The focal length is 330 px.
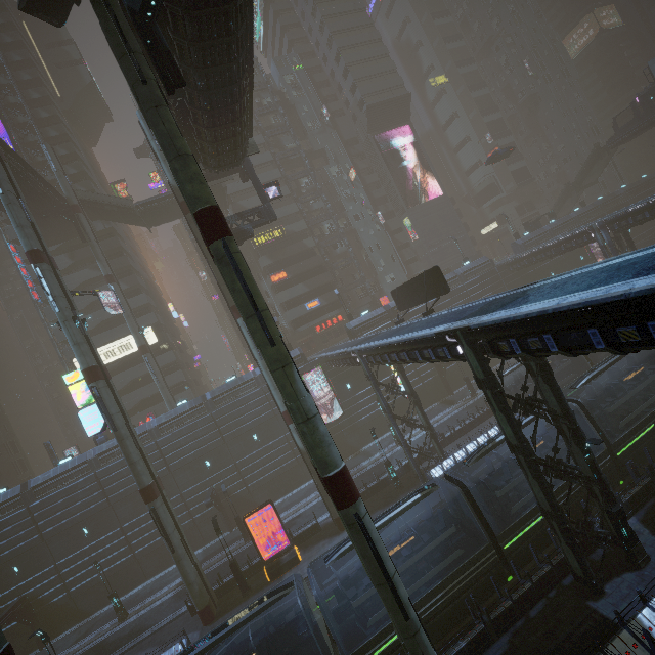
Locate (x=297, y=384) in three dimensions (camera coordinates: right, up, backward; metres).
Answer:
(-0.93, -1.75, -10.08)

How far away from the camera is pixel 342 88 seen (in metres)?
58.4

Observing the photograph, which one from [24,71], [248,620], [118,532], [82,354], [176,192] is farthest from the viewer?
[24,71]

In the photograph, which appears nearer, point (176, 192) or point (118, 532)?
point (176, 192)

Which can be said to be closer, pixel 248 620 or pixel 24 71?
pixel 248 620

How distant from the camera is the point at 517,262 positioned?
45.3 m

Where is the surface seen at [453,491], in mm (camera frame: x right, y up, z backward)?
(6247, -8119, -16188)

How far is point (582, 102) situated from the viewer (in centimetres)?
7500

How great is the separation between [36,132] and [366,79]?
49.6 m

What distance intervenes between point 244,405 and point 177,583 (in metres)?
16.4

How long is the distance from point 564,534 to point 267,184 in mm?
30060

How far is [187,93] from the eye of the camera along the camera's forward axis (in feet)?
56.0

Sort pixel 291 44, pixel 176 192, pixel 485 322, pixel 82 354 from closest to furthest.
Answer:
pixel 485 322, pixel 82 354, pixel 176 192, pixel 291 44

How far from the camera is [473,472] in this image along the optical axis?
2545 centimetres

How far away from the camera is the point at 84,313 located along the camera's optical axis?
4550cm

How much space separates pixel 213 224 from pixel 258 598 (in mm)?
24852

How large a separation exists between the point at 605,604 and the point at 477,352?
10.8 m

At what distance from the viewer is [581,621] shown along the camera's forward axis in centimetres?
1245

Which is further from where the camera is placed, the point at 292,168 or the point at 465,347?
the point at 292,168

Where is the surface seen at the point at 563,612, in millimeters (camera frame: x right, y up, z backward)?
(9381, -11334, -13023)

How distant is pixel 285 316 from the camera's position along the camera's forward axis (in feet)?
166

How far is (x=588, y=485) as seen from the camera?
566 inches

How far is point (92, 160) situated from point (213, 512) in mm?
61152
